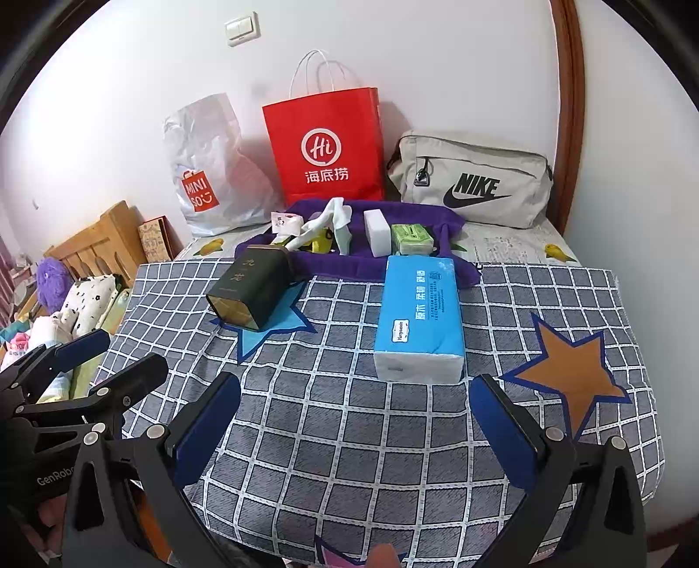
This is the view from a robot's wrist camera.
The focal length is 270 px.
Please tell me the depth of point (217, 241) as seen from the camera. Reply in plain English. Point (217, 241) sits about 0.572 m away.
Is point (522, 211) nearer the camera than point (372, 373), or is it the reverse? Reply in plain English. Point (372, 373).
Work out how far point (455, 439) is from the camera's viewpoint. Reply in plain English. Somewhere near 0.216 m.
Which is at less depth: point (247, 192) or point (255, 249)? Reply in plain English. Point (255, 249) is nearer.
